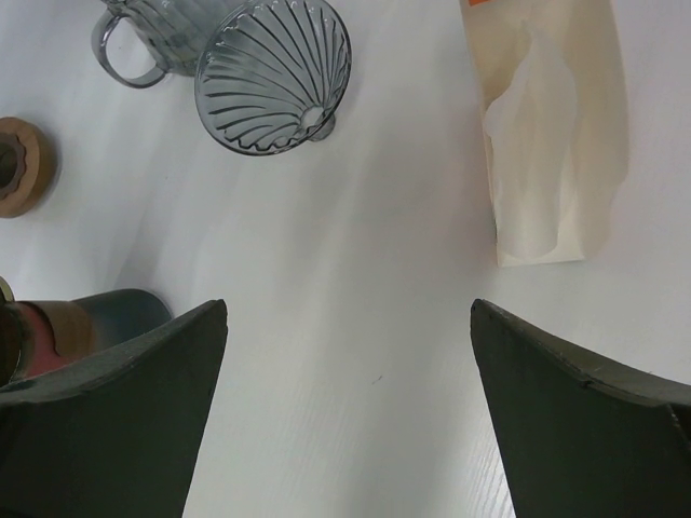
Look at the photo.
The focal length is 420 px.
Q: Does the end effector need a leftward or rightward shift to align with the brown disc @ (19, 166)? Tell me briefly.
A: Left.
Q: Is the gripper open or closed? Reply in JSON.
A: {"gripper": "open"}
Q: how much further forward from the jaw tips to the brown disc @ (19, 166)
Tell me briefly.
A: Close to 0.241 m.
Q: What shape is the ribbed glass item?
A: A cone, like a funnel
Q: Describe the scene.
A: Two dark gripper fingers reach in from the bottom corners over a white surface. A ribbed, cone-shaped piece of grey glass lies near the top beside a clear grey item with a handle, and a cream-coloured paper packet or holder is at the upper right. Along the left edge are a brown ring-like object and a dark cylindrical object with reddish and brown parts.
